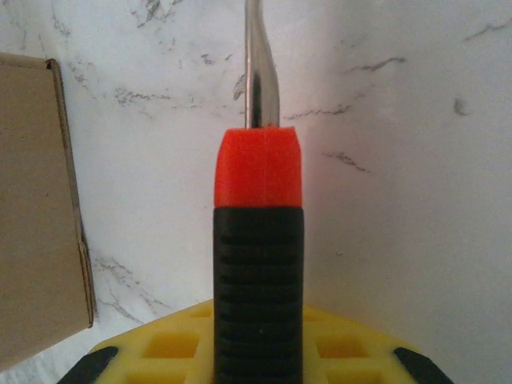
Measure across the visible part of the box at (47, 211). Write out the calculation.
Real span: about 13.3 cm
Edges: (47, 60), (47, 347)
Apparent span = 347 - 60 = 287 px
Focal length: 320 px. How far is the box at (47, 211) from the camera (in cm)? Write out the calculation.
Depth = focal length * real span / apparent span = 320 * 13.3 / 287 = 14.8 cm
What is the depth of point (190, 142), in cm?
10.1
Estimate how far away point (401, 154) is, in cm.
6.6
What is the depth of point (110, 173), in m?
0.131
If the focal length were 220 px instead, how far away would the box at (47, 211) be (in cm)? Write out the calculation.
Depth = focal length * real span / apparent span = 220 * 13.3 / 287 = 10.2 cm
